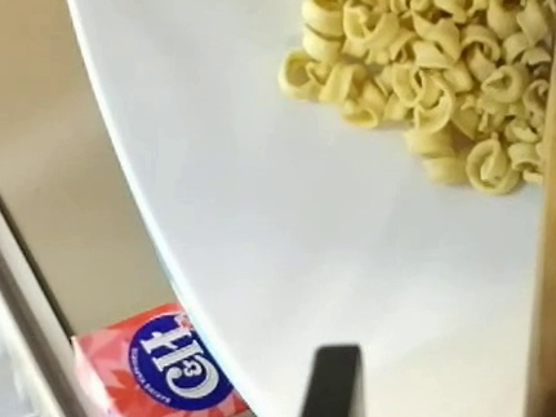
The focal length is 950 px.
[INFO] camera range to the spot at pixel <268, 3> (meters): 0.423
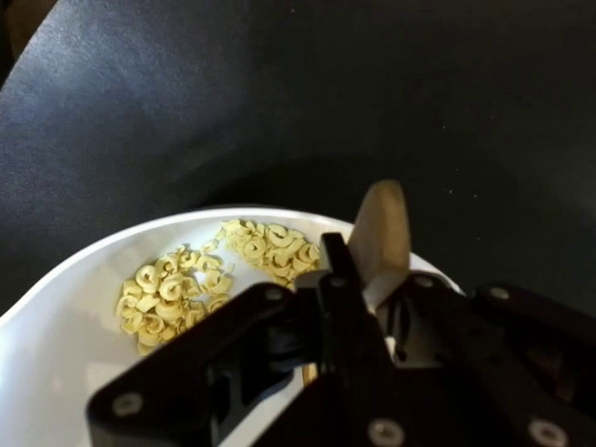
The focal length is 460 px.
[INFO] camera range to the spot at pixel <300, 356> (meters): 0.124
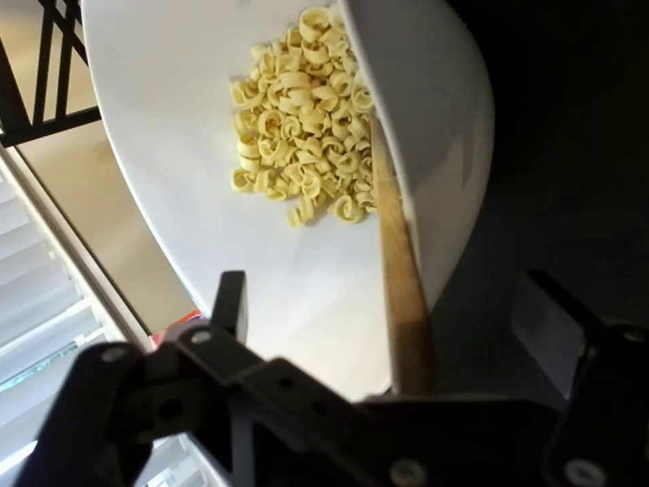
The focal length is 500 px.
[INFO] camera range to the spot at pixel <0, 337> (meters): 1.020
